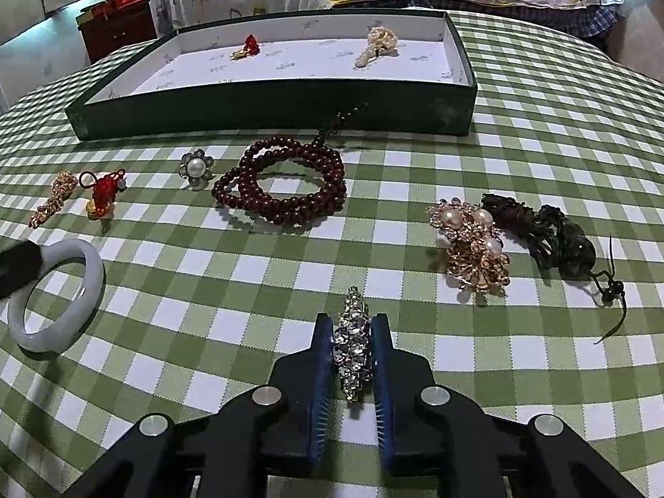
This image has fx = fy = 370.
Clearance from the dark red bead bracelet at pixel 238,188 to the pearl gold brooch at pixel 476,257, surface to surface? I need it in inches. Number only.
1.6
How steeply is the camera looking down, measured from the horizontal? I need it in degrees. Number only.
49
